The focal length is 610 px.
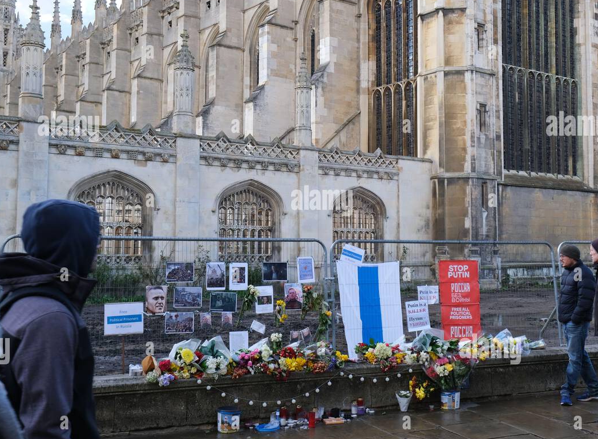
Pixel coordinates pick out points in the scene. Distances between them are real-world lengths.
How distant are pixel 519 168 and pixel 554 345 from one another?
16.9m

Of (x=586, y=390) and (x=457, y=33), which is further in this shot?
(x=457, y=33)

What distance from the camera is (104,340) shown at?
6585mm

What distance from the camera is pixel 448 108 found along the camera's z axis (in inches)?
830

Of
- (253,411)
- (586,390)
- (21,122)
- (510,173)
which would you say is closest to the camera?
(253,411)

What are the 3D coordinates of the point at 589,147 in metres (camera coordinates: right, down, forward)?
(12.71, -3.16, 26.43)

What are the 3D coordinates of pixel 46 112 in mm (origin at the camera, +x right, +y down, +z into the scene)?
(-19690, -8344, 48729)

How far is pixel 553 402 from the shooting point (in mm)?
7091

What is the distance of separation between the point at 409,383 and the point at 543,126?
21.2 meters

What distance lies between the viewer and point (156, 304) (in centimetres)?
625

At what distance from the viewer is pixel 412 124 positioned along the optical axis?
76.7ft

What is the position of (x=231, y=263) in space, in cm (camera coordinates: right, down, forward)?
(-74, 49, 674)

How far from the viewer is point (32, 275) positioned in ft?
7.31

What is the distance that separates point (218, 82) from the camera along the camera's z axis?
30212 millimetres

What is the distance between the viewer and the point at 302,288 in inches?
274

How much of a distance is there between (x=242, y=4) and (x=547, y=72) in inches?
607

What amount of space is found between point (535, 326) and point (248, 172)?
10.0m

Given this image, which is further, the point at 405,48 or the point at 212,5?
the point at 212,5

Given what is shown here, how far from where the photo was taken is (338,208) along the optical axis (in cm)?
1985

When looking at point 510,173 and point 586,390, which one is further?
point 510,173

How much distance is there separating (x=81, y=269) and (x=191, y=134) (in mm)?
15206

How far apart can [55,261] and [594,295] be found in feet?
20.3

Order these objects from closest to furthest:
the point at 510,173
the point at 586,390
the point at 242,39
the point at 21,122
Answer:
the point at 586,390
the point at 21,122
the point at 510,173
the point at 242,39
